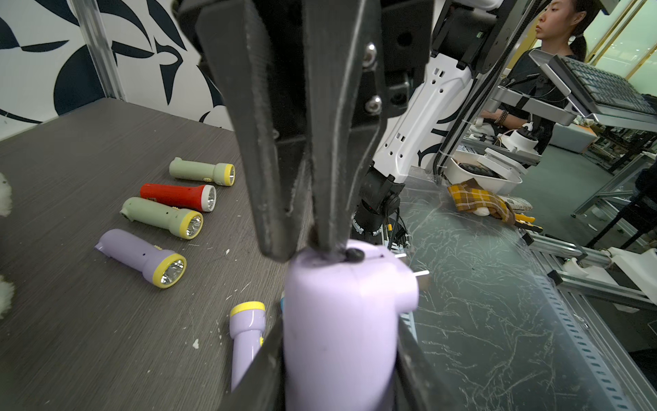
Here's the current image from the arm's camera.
real distance pixel x=472, y=344 to pixel x=341, y=97	48.5 cm.
sensor-to-pixel x=140, y=164 distance	51.3 cm.
pixel x=341, y=97 depth	6.5 cm.
nearer item, pixel x=454, y=200 vs pixel x=194, y=248	Pixel x=194, y=248.
pixel x=218, y=347 depth from viewpoint	31.5 cm.
Euclidean distance pixel x=454, y=200 to pixel x=553, y=40	116.4 cm.
more remote of pixel x=553, y=40 and pixel x=472, y=344	Pixel x=553, y=40.
pixel x=194, y=248 to pixel x=140, y=164 dist	26.3 cm.
